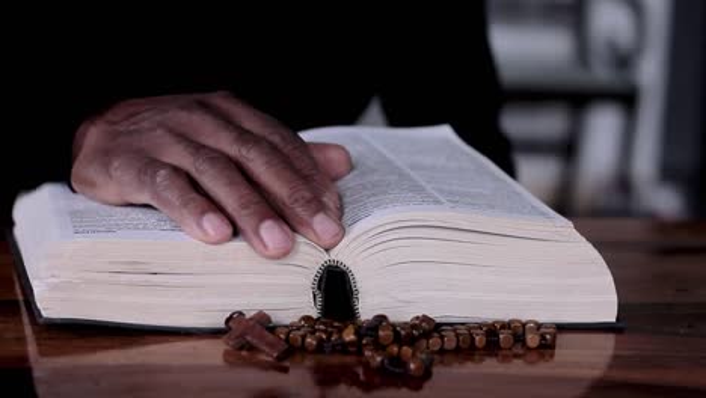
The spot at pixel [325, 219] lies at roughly 0.817 m from the camera.
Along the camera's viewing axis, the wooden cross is 0.777 m out.
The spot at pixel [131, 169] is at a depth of 0.885 m.
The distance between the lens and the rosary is 0.773 m.
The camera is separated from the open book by 0.815 m.
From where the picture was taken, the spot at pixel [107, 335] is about 0.794 m away.
